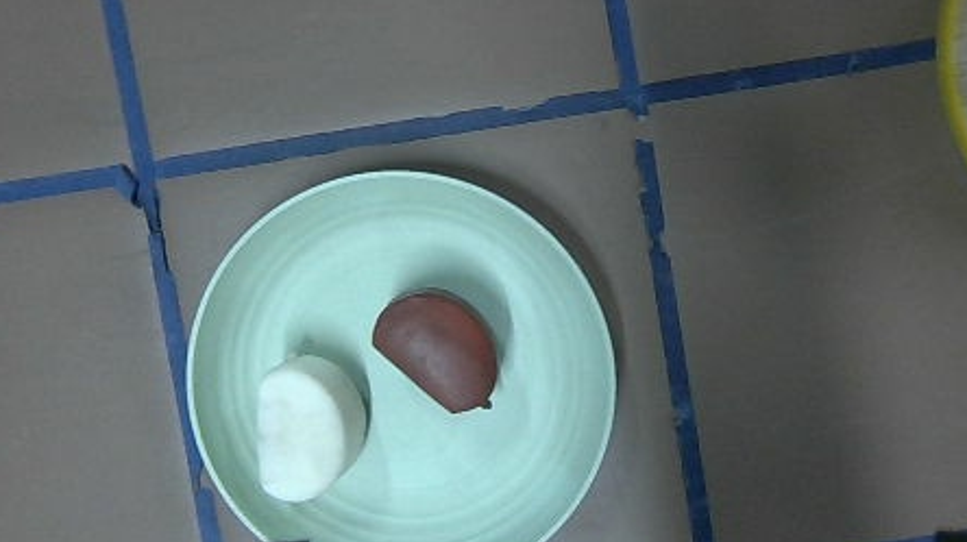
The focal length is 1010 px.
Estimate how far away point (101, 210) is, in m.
0.504
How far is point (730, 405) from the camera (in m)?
0.489
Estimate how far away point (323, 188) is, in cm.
47.1
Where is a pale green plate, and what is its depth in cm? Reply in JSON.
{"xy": [451, 495], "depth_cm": 49.4}
